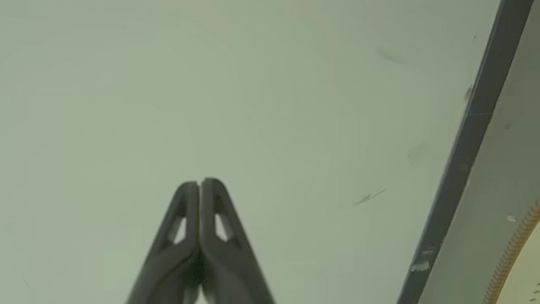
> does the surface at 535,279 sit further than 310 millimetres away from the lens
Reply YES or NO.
YES
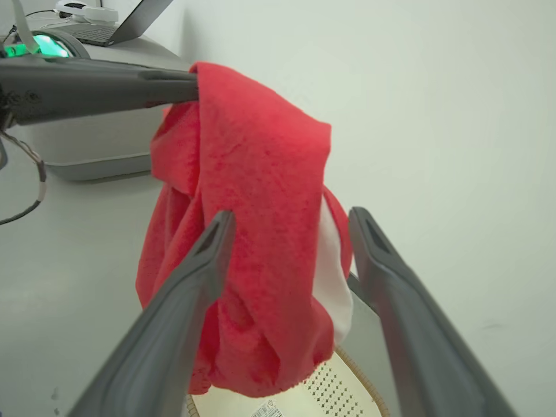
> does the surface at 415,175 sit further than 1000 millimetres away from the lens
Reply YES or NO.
NO
